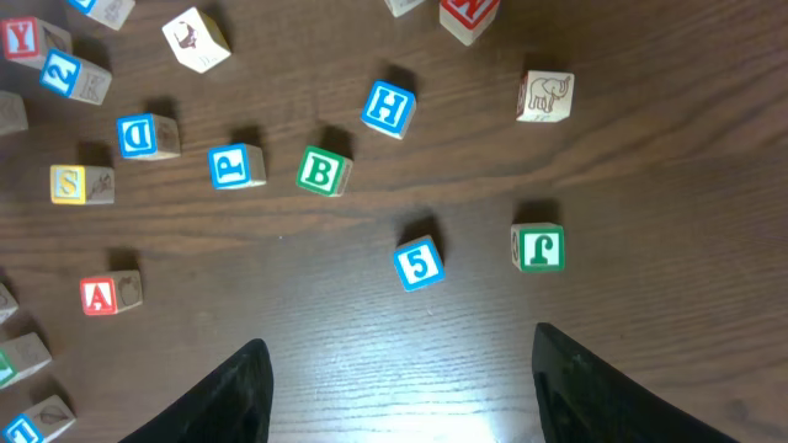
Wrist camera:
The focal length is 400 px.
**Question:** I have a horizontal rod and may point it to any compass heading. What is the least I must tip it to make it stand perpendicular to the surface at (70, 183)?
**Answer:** About 85°.

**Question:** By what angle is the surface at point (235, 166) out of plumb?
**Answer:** About 89°.

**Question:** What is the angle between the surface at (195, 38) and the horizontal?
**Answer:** About 1°.

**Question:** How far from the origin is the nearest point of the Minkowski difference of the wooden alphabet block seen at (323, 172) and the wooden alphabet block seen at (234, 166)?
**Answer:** About 3 cm.

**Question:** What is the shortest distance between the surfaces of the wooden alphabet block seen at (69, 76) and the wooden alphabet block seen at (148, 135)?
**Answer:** About 4 cm.

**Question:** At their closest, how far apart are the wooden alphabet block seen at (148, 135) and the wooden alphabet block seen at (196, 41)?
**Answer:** About 4 cm.

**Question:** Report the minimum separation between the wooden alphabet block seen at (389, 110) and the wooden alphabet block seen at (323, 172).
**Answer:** About 3 cm.

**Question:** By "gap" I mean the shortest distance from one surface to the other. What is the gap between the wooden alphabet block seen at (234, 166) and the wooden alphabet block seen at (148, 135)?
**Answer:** About 4 cm.

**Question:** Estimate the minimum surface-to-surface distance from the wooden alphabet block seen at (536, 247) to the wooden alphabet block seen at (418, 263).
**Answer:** About 5 cm.

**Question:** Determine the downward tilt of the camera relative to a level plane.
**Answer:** About 83°.

